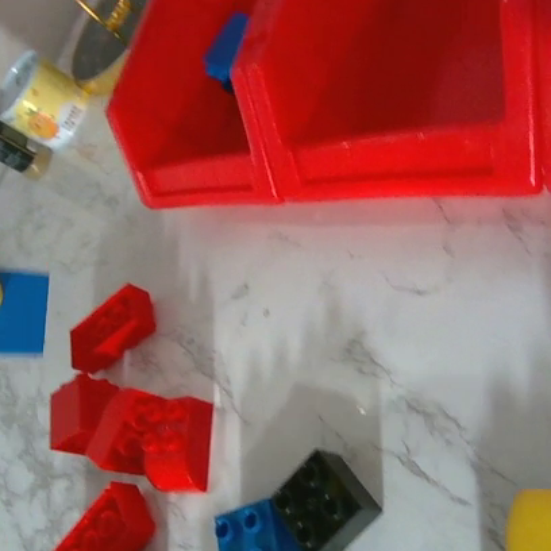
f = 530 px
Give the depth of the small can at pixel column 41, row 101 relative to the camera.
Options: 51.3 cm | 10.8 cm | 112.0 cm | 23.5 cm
51.3 cm

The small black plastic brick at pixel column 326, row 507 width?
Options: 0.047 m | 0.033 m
0.033 m

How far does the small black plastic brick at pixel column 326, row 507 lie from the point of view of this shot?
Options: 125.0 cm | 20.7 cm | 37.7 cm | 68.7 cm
20.7 cm

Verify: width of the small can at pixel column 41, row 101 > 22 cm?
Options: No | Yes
No

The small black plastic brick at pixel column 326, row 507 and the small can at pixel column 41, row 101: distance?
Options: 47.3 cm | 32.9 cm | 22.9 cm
47.3 cm

